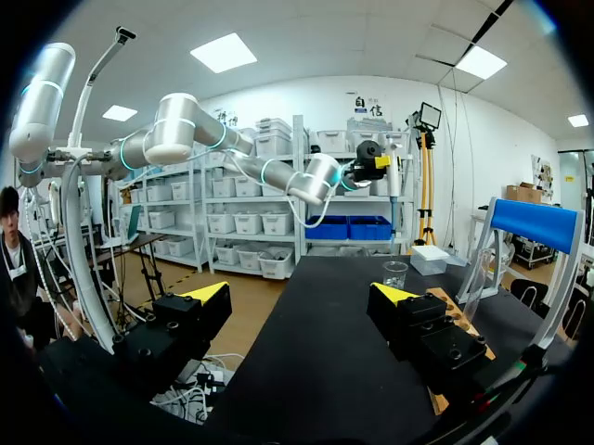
Can you tell me whether the spot at <140, 251> or the spot at <254, 79> is closer to the camera? Format: JSON
=> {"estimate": "spot at <140, 251>"}
Could you work out the distance between the spot at <352, 179> and the spot at <140, 251> in centimetres? Round it. Format: JSON
=> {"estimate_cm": 158}
Depth reading at the spot at <352, 179> in centimetres? Round it. Format: JSON
=> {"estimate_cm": 58}
From the camera, how far is the spot at <405, 261> in centimetres? Round it. Format: JSON
=> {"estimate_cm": 67}
Please report the distance between the lens and the spot at <315, 116>. (in centimetres) Round it. Format: JSON
=> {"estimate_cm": 229}
